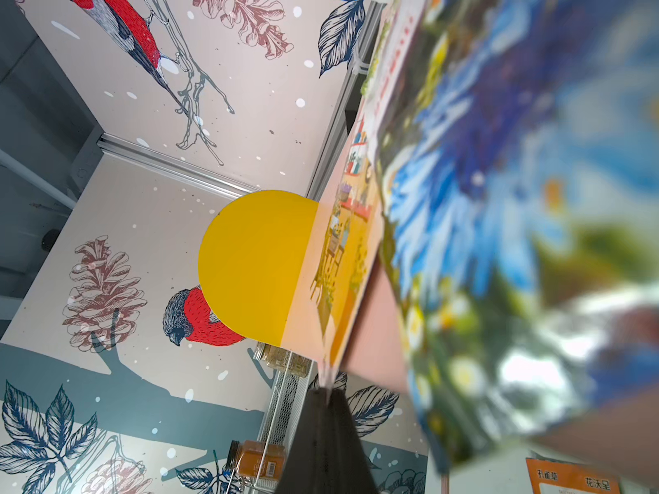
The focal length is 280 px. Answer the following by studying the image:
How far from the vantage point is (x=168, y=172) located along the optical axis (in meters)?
0.687

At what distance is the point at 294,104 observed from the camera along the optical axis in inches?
18.18

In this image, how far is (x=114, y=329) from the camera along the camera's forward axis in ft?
1.984

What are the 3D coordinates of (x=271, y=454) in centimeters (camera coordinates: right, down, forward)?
(-11.0, 36.7, 52.6)

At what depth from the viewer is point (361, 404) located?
68.7cm

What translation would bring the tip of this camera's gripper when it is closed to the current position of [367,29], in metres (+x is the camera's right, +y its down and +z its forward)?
(0.040, -0.260, 0.190)

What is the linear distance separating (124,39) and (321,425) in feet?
1.935

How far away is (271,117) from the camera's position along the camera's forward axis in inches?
19.70

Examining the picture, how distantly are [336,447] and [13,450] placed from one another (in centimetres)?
81.7

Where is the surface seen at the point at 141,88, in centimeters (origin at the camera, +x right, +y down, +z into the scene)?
(-35.1, -27.6, 50.5)

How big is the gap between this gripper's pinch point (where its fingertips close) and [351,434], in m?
0.022

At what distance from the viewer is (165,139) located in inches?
24.68

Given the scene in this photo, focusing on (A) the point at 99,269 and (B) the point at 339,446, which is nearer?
(B) the point at 339,446

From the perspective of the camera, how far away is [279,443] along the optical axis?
55.9 centimetres

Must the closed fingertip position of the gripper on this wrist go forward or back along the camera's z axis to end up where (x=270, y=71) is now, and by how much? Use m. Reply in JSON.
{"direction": "forward", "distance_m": 0.323}

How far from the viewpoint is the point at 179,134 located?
23.59 inches

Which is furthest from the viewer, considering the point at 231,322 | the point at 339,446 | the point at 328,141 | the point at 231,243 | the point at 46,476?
the point at 46,476

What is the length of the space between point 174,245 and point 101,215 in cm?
17.8

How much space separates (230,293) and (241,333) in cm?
4.9

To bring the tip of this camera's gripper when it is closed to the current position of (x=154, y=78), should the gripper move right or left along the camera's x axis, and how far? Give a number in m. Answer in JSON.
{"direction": "left", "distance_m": 0.309}

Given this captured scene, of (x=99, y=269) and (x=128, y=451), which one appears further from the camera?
(x=99, y=269)

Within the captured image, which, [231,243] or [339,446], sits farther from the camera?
[231,243]

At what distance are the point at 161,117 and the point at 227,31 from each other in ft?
0.925

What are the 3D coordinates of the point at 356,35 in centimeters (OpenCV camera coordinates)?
(3.4, -24.9, 34.9)

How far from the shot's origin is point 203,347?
2.101ft

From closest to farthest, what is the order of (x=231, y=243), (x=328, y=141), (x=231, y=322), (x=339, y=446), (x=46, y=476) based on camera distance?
(x=339, y=446)
(x=231, y=322)
(x=231, y=243)
(x=328, y=141)
(x=46, y=476)

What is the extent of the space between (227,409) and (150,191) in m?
0.526
